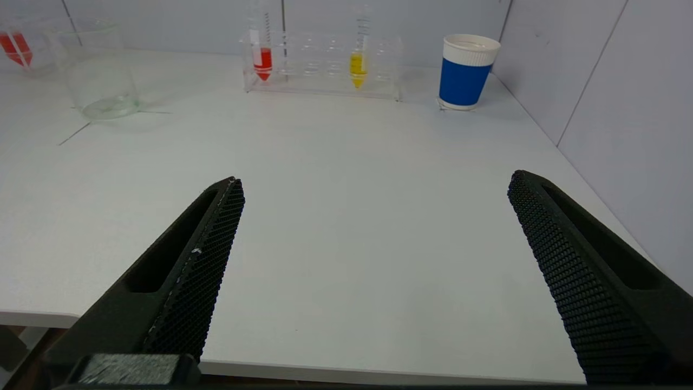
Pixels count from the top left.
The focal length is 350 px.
From end to end, how long is the blue-sleeved paper cup (inches)? Reply in plain English. In real life, the blue-sleeved paper cup is about 4.3 inches long.
Any idea how wide the blue-sleeved paper cup is (inches)? Reply in plain English. For the blue-sleeved paper cup, the width is 2.4 inches.
